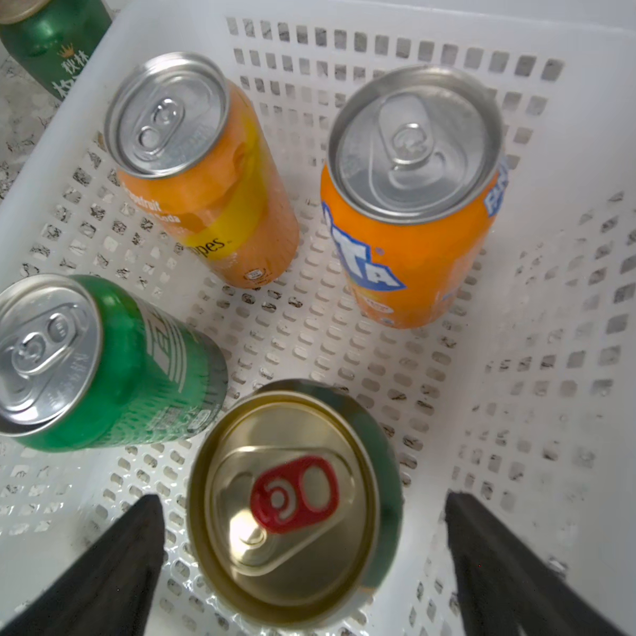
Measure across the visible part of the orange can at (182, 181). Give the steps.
Actual span: about 6.1 cm
Edges: (133, 201), (268, 148)
Span in the image = sqrt((268 - 133)^2 + (201 - 148)^2) = 145 px
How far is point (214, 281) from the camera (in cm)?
25.0
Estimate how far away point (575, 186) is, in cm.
16.4
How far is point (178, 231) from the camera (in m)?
0.160
